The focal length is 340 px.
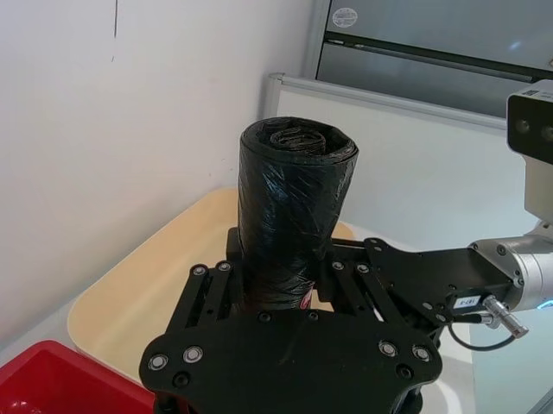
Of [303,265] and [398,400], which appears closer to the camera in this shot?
[398,400]

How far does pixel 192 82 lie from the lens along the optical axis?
19.15 inches

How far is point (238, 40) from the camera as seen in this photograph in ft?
1.830

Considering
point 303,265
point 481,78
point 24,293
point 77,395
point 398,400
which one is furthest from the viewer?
point 481,78

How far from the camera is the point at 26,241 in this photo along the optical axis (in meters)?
0.339

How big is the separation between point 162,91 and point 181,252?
0.761 feet

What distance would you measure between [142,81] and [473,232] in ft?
2.093

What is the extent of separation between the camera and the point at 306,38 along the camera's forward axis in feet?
2.754

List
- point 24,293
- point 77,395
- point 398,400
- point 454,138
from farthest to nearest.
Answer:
point 454,138 > point 24,293 > point 77,395 > point 398,400

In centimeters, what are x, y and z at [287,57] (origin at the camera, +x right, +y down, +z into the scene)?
(2.1, -32.9, 77.2)

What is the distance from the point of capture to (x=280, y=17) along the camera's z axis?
66.8cm

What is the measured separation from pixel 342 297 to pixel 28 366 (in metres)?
0.288

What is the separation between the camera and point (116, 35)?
344 mm

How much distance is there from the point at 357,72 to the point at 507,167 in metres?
0.456

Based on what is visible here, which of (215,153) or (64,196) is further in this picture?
(215,153)

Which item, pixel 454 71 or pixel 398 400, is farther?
pixel 454 71

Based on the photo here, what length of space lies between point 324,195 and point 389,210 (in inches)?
23.46

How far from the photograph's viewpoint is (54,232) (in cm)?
36.6

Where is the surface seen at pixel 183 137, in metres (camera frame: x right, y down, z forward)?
(-0.142, -0.097, 0.513)

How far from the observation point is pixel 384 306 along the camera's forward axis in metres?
0.139

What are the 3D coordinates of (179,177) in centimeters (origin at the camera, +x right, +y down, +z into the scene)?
(-15.7, -3.9, 54.3)

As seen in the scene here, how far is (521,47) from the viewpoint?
30.90 inches

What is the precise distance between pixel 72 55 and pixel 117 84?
62 millimetres
